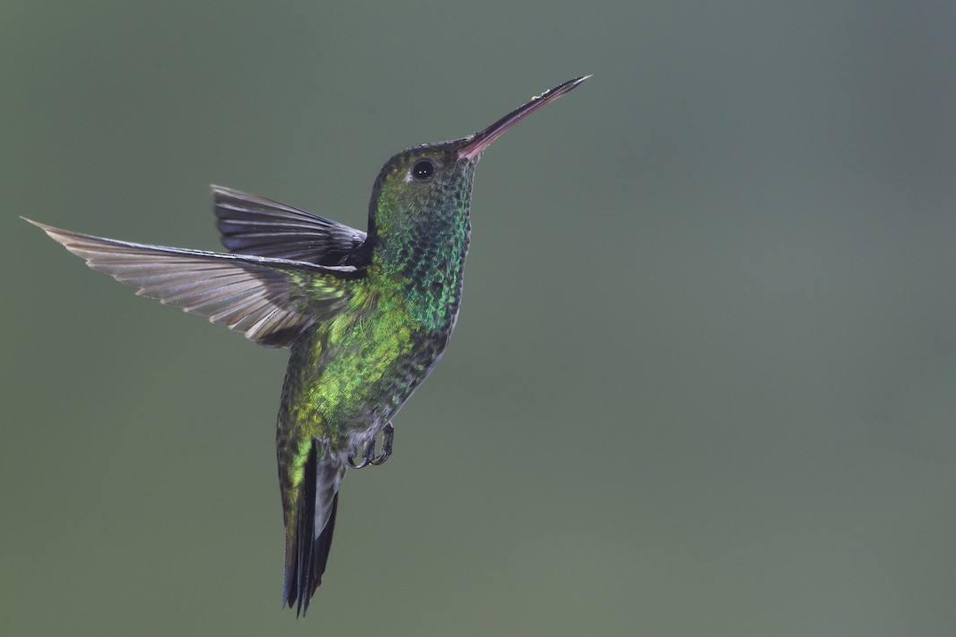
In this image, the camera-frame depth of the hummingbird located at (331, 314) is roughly 22.3cm.
